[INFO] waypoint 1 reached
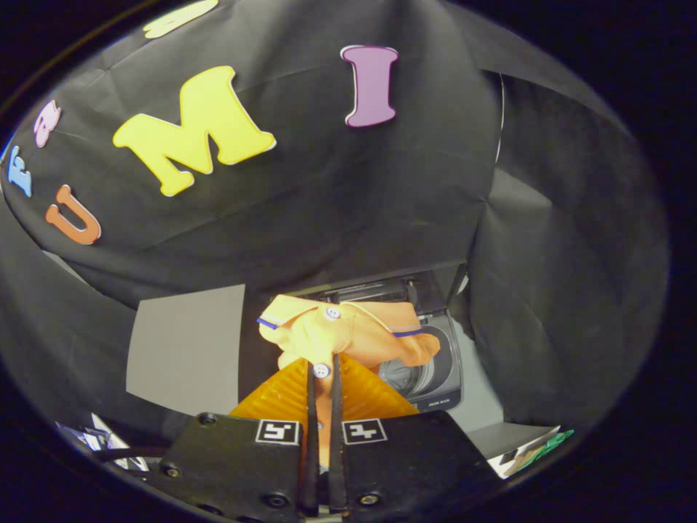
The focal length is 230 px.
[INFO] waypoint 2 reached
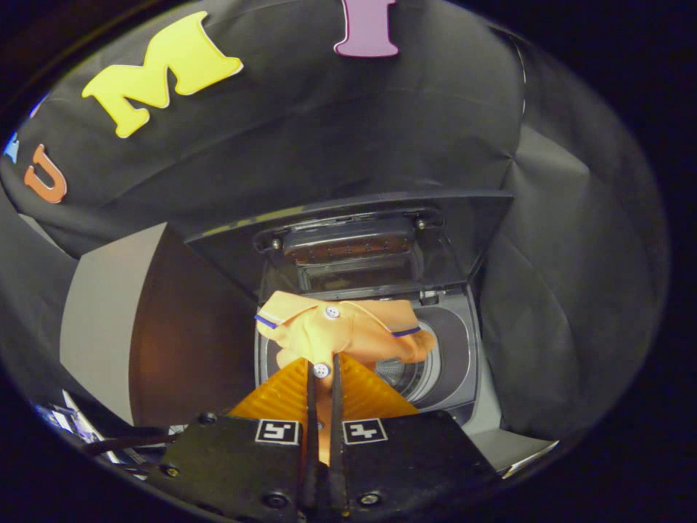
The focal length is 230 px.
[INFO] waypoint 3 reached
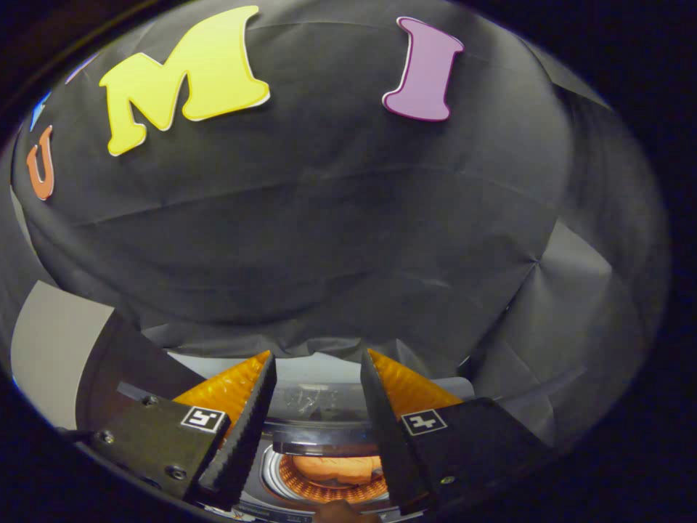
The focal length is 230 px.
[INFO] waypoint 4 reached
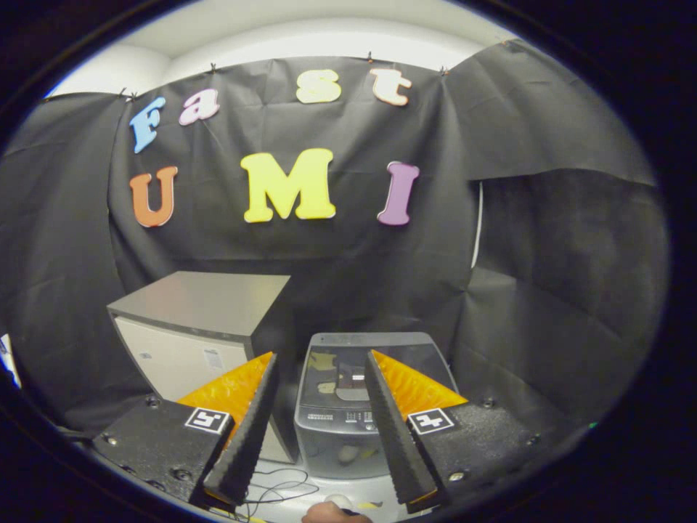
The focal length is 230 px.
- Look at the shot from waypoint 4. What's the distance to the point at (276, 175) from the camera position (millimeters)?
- It's roughly 645 mm from the lens.
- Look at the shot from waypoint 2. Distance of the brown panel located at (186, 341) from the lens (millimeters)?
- I'd say 250 mm.
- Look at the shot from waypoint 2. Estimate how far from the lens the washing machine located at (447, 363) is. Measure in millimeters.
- I'd say 313 mm.
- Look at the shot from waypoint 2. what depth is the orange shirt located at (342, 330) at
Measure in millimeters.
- 145 mm from the camera.
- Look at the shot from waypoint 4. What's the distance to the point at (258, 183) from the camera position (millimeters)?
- The depth is 648 mm.
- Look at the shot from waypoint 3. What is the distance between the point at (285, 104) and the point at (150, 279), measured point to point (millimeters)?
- They're about 673 mm apart.
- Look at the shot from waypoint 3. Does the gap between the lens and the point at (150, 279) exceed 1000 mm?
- nope
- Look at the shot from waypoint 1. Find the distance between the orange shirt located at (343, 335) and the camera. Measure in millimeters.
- 141 mm or so.
